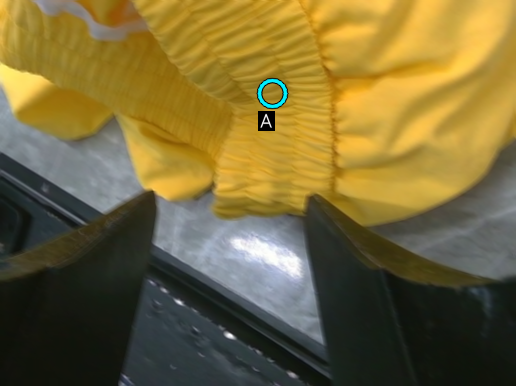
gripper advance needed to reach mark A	1 inch
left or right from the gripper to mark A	Right
